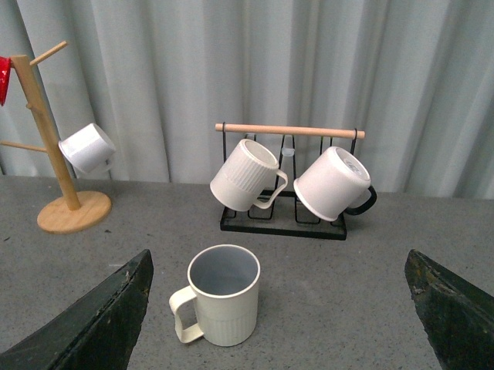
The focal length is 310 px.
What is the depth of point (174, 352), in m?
0.363
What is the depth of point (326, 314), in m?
0.408
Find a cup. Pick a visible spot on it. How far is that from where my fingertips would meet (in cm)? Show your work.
Where the fingertips would meet: at (271, 257), depth ≈ 10.0 cm
Cup: at (224, 273), depth ≈ 40.9 cm
Ahead = object depth − fingertip depth = 40.9 − 10.0 = 30.9 cm
Right of the fingertips ≈ -3.9 cm
Down from the fingertips ≈ 9.0 cm
Total distance = √(ahead² + right² + down²) = √(30.9² + (-3.9)² + 9.0²) = 32.4 cm
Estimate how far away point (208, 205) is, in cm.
63.3
